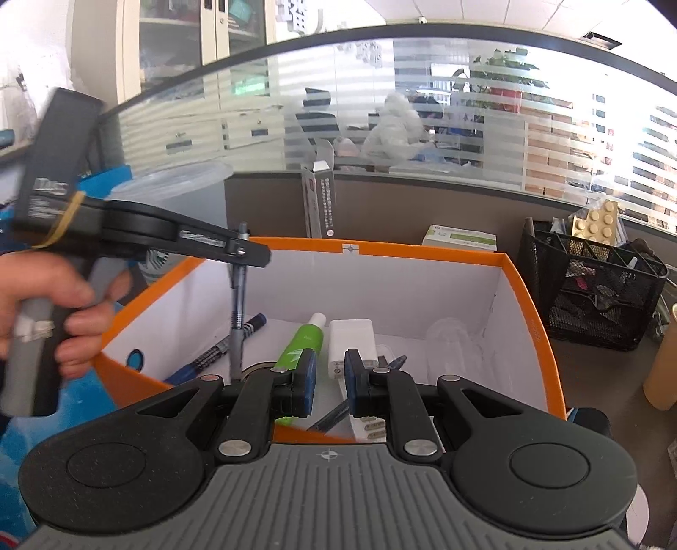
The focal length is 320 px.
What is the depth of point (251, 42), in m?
1.05
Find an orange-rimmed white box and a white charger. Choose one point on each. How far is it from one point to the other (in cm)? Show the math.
Orange-rimmed white box: at (403, 287), depth ≈ 28.7 cm
White charger: at (346, 333), depth ≈ 26.6 cm
Offset in the image plane ≈ 6.6 cm
Depth offset = 28.7 - 26.6 = 2.1 cm
Straight-line distance = √(offset in the image plane² + depth offset²) = √(6.6² + 2.1²) = 6.9 cm
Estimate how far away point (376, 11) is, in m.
3.05
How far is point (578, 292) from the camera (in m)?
0.27
